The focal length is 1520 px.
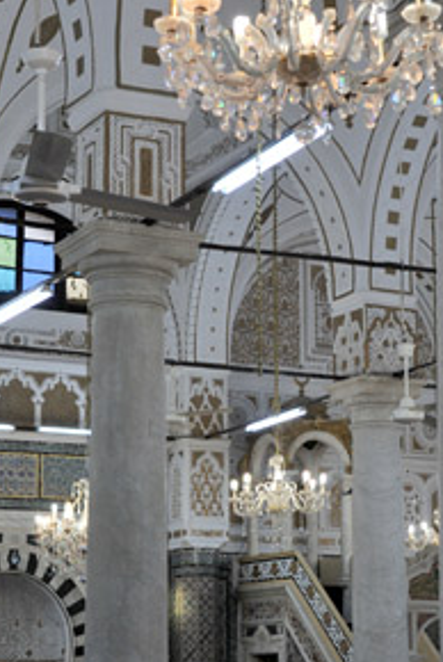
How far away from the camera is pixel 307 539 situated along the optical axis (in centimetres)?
1676

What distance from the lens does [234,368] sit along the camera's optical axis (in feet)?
45.9

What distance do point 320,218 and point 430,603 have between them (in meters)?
6.11

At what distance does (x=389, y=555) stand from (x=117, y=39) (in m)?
5.11

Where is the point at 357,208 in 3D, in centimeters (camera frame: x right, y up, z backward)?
(108, 97, -1209)

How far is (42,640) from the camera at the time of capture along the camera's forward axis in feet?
50.1

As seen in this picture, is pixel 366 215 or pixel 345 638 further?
pixel 345 638

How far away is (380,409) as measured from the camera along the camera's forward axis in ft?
38.2

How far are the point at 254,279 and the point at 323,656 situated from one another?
14.9ft

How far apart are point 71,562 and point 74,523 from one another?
3.06ft

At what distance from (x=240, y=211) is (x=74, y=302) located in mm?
1989

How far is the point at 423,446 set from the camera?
679 inches

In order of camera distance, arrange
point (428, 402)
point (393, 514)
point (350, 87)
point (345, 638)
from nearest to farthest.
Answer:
1. point (350, 87)
2. point (393, 514)
3. point (345, 638)
4. point (428, 402)

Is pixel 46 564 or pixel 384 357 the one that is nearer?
pixel 384 357

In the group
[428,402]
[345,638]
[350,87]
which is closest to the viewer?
[350,87]

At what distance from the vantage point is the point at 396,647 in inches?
450

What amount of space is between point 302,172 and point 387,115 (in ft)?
2.63

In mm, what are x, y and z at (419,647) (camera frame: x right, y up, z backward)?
(2156, -3456, -16461)

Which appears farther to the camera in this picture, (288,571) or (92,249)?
(288,571)

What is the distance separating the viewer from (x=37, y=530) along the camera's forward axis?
14.3 meters

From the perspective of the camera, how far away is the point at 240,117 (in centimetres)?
456

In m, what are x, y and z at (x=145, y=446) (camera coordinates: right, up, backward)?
(-0.38, -0.58, -7.62)

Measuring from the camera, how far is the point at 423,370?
56.5 feet
